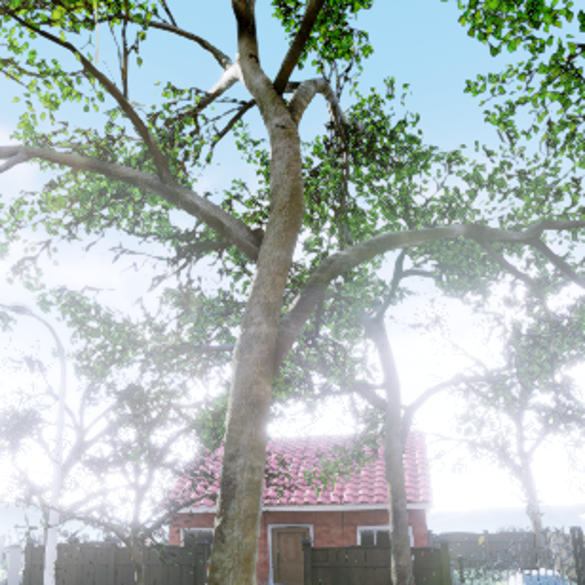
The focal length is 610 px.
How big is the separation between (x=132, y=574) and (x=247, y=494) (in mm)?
14262

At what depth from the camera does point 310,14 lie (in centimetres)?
807

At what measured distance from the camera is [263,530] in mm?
22543

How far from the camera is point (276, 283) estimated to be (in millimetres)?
6721

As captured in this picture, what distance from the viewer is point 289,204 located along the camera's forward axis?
23.7 feet

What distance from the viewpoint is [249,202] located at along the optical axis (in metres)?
20.1

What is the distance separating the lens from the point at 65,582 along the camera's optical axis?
58.2ft

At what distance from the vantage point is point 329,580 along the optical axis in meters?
16.4

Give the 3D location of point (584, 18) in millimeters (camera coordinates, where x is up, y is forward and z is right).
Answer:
(3869, 9750, 4153)

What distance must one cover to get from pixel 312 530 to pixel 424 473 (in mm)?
4874

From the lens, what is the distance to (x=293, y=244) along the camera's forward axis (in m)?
7.08

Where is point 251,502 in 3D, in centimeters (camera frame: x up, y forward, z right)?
(-208, 572, -42)

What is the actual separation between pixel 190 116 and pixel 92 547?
13832mm

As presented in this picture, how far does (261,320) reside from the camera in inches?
255

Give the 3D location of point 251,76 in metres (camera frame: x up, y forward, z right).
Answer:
(2.81, 8.56, -0.61)
